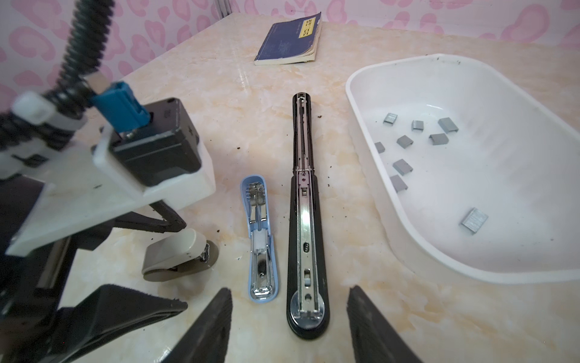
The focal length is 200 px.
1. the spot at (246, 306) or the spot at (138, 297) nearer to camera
The spot at (138, 297).
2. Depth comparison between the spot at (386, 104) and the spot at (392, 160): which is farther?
The spot at (386, 104).
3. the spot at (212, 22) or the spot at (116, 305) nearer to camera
The spot at (116, 305).
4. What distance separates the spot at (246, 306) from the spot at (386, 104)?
30.0 centimeters.
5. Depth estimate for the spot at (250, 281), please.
19.1 centimeters.
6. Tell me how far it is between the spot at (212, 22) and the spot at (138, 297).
83.7 centimeters.
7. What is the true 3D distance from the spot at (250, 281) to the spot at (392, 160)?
20.8 centimeters.
